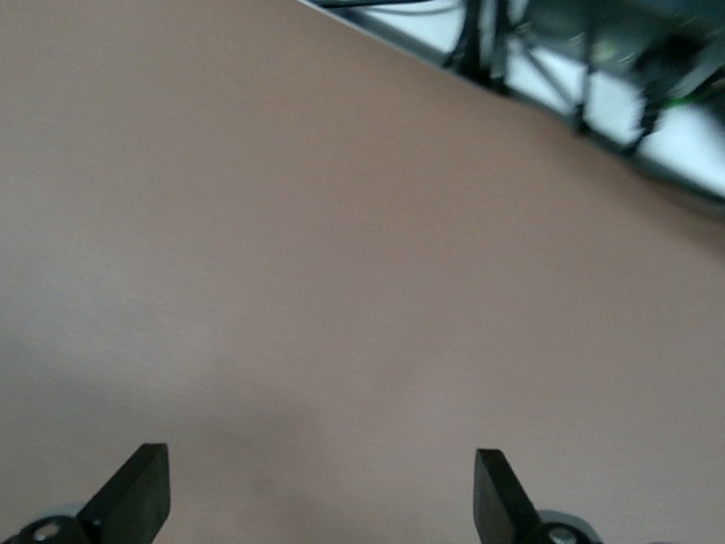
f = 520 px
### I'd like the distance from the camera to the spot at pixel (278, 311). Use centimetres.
Its depth is about 27.0cm.

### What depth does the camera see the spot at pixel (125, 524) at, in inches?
4.8in or so.

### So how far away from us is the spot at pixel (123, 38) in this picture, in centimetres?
It's about 30.5cm away.

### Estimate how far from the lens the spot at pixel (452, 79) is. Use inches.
13.2in from the camera.

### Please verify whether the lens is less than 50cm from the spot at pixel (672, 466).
yes

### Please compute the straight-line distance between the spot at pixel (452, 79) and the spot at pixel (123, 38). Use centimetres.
About 20.2cm apart.

